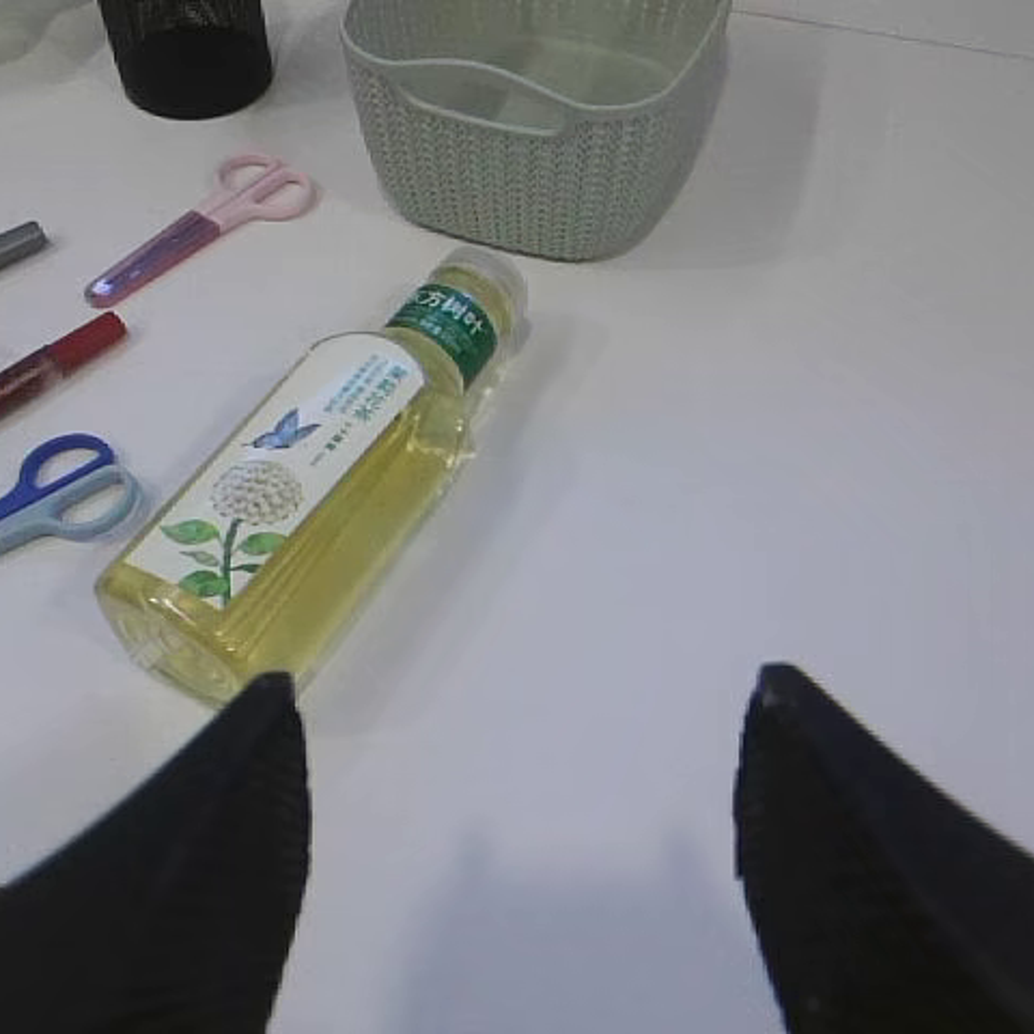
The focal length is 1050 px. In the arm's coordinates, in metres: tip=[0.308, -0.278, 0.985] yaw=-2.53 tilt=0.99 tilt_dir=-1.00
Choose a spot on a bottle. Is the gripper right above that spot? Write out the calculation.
Bottle: pixel (319, 487)
Where the gripper would land: (462, 974)
Offset right in the image ≈ -0.048 m
Offset up in the image ≈ 0.137 m
Image right, in the arm's axes = (cos(yaw), sin(yaw)) = (cos(-2.53), sin(-2.53)) = (-0.819, -0.574)
Image up, in the arm's axes = (-sin(yaw), cos(yaw)) = (0.574, -0.819)
Move = offset right × image right + offset up × image up = -0.048 × (-0.819, -0.574) + 0.137 × (0.574, -0.819) = (0.118, -0.085) m
Goal = tip + move = (0.308, -0.278) + (0.118, -0.085) = (0.426, -0.363) m
Distance to move = √(0.118² + (-0.085)²) = 0.145 m
Lined up (within 0.02 m)? 0.145 ≥ 0.02, so no
